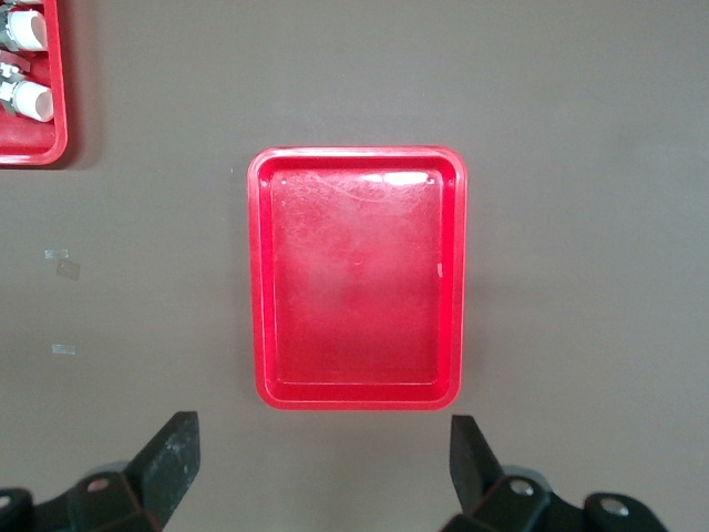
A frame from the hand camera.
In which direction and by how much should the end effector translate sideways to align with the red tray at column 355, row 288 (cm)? right 1.2 centimeters
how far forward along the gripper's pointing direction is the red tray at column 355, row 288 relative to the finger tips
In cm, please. approximately 40.2 centimeters
